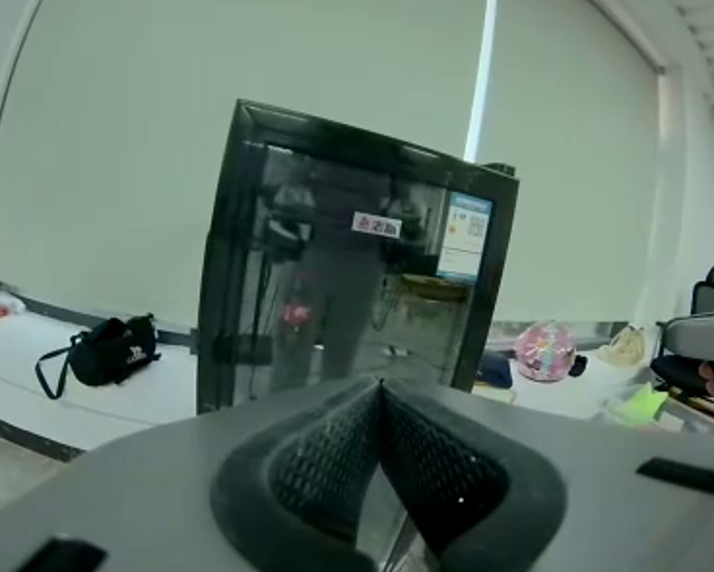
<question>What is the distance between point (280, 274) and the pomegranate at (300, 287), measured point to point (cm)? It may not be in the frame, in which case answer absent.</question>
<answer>absent</answer>
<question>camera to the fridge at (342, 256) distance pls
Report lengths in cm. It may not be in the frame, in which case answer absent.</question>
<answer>Approx. 33.2 cm</answer>
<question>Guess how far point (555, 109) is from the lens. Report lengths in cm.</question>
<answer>Approx. 102.8 cm</answer>
